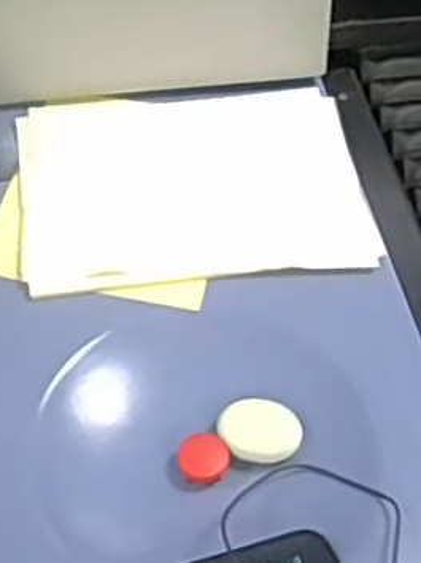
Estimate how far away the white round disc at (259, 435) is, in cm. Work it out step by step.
Endpoints: (215, 429), (303, 429)
Actual span ≈ 6.9 cm
Span in pixels = 303 − 215 = 88 px
Focal length ≈ 920 px
Distance from the camera = focal length × actual span ÷ span in pixels = 920 × 6.9 ÷ 88 = 72.1 cm
